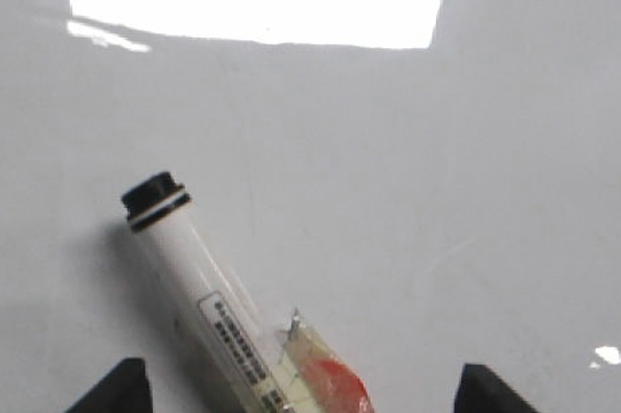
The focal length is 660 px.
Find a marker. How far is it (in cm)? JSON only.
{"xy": [215, 306], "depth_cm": 15.5}
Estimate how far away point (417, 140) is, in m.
0.195
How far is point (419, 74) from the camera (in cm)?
19.7
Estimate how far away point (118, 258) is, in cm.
16.5
